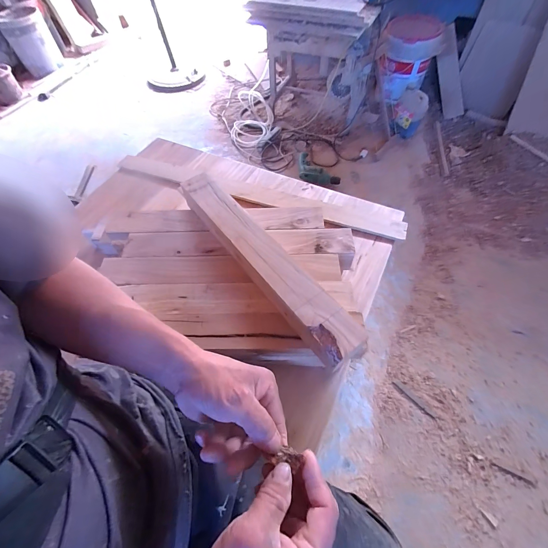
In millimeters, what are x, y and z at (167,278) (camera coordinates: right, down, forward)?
(-187, 7, 507)

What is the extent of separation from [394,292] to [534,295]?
1.959 feet

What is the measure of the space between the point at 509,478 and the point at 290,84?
2392 mm

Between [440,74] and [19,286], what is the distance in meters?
2.355

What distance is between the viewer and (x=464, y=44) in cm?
174.6

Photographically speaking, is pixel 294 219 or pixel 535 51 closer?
pixel 294 219

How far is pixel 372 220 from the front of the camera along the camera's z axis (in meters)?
0.710

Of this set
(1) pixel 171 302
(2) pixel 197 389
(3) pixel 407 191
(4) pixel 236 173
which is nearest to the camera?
(2) pixel 197 389

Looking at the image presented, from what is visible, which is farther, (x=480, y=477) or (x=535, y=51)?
(x=535, y=51)

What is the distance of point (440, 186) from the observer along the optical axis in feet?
5.199

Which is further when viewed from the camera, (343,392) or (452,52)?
(452,52)

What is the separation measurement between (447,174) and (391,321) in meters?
1.032

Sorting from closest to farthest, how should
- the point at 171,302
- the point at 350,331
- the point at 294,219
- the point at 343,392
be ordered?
the point at 350,331, the point at 171,302, the point at 294,219, the point at 343,392

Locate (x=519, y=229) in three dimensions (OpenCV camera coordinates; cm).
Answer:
(120.0, -21.6, 141.2)

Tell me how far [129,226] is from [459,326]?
48.28 inches

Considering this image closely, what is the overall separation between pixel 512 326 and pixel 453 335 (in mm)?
248

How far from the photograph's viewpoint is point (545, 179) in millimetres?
1511

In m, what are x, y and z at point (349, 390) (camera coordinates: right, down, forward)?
(0.255, 0.396, 0.980)

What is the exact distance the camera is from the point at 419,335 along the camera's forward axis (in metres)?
1.148

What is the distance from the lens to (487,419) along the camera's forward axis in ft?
3.228

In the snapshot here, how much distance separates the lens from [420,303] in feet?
4.050

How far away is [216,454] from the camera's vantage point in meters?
0.268

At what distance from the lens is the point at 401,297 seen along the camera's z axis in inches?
47.82
